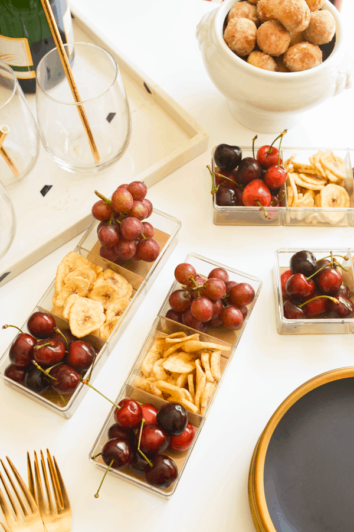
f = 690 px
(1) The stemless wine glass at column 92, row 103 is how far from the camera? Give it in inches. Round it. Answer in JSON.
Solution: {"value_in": 22}
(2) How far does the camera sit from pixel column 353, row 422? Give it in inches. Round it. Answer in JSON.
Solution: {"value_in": 20}
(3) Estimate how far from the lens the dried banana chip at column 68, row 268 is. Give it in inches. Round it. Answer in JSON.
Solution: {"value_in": 22}
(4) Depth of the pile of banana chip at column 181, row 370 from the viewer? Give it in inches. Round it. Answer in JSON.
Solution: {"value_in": 21}
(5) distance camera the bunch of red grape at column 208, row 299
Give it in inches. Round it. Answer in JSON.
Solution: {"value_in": 22}
